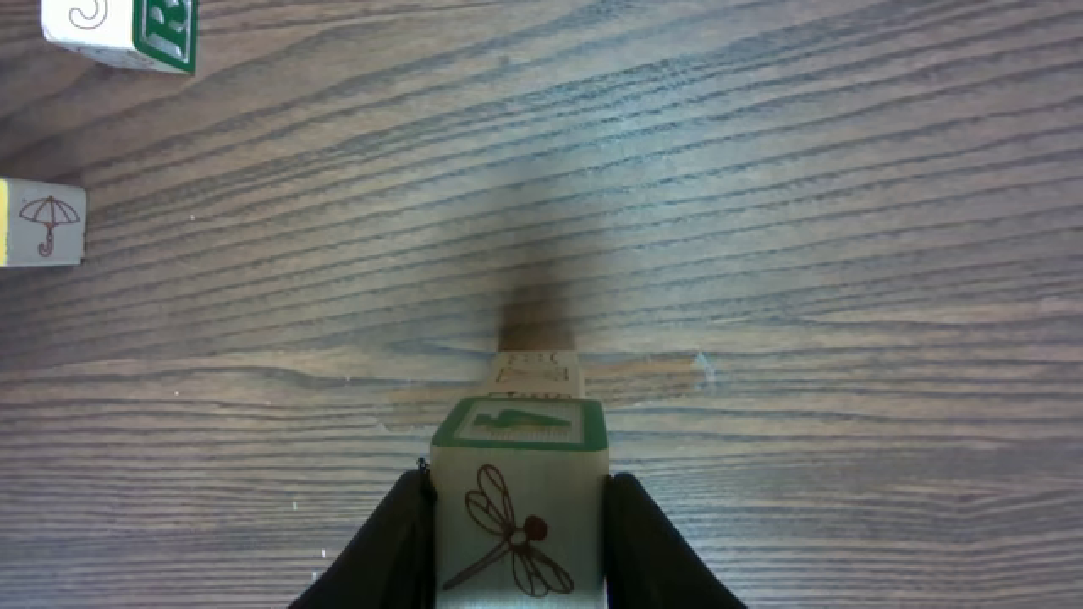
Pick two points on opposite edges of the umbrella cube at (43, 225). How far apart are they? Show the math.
True span ≈ 2.9 cm
Edges: (43, 183), (43, 264)
Span in pixels = 264 - 183 = 81 px
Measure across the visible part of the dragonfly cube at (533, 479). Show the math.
True span ≈ 2.6 cm
Edges: (434, 481), (605, 479)
Span in pixels = √((605 - 434)² + (481 - 479)²) = 171 px
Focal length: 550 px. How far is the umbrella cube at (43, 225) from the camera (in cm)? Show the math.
Distance from the camera = focal length × true span / span in pixels = 550 × 2.9 / 81 = 19.7 cm
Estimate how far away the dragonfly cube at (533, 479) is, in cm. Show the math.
Distance from the camera = focal length × true span / span in pixels = 550 × 2.6 / 171 = 8.4 cm
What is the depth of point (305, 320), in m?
0.213
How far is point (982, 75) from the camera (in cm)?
19.1
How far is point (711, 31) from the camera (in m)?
0.193
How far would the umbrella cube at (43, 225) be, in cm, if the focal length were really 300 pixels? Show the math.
Distance from the camera = focal length × true span / span in pixels = 300 × 2.9 / 81 = 10.7 cm
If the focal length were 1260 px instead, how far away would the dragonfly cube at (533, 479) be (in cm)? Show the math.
Distance from the camera = focal length × true span / span in pixels = 1260 × 2.6 / 171 = 19.2 cm
